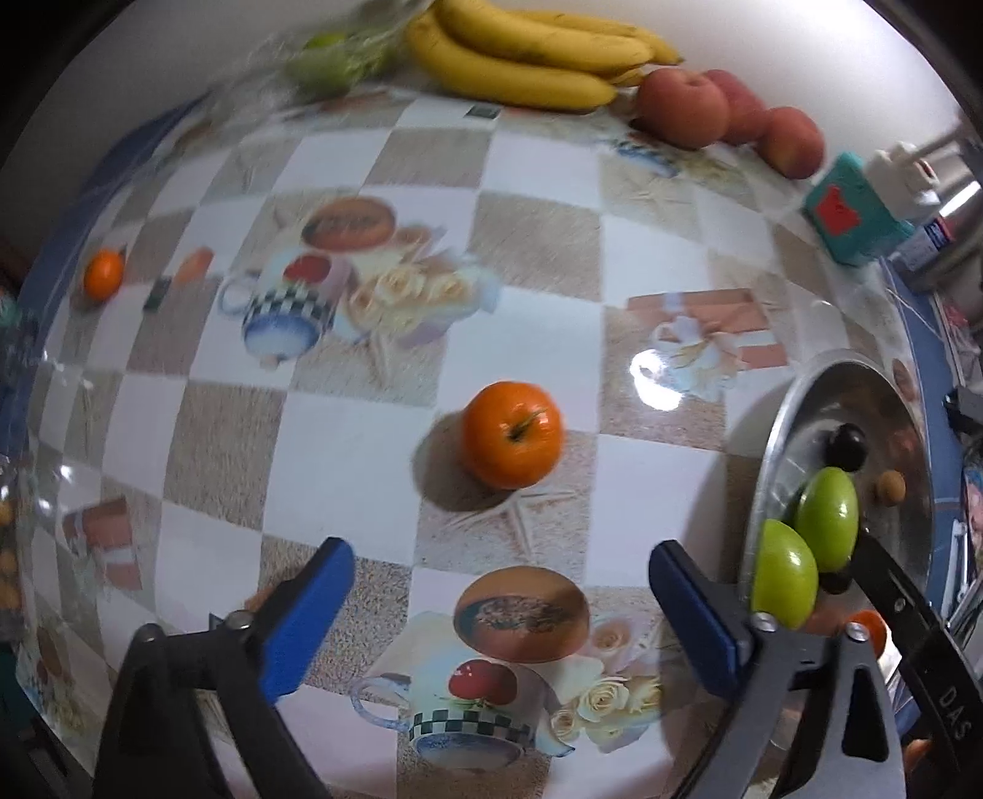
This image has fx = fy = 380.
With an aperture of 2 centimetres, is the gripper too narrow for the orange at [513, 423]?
yes
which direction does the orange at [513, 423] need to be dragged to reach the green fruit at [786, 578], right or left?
right
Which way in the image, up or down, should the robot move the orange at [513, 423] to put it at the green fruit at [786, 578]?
down
